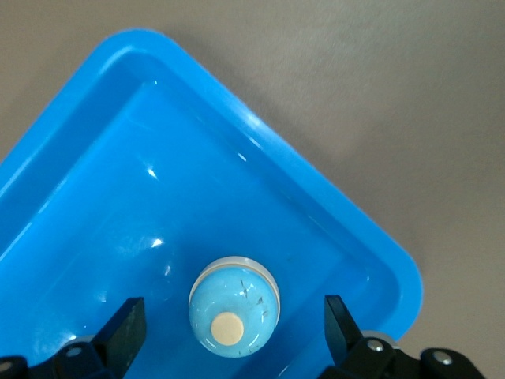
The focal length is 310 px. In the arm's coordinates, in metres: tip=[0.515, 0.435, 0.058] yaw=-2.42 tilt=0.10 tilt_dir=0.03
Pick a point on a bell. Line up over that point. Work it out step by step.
Bell: at (233, 308)
Spot straight below the gripper: (241, 280)
Offset right in the picture ≈ -0.003 m
Offset up in the picture ≈ -0.014 m
Picture right, in the arm's axes = (cos(yaw), sin(yaw)) = (cos(-2.42), sin(-2.42)) = (-0.751, -0.661)
Picture up, in the arm's axes = (-sin(yaw), cos(yaw)) = (0.661, -0.751)
Move = offset right × picture right + offset up × picture up = -0.003 × (-0.751, -0.661) + (-0.014) × (0.661, -0.751) = (-0.007, 0.012) m
Target = tip + move = (0.515, 0.435) + (-0.007, 0.012) = (0.508, 0.447) m
Distance to move = √((-0.007)² + 0.012²) = 0.014 m
Lined up to begin with (within 0.02 m)? 0.014 < 0.02, so yes
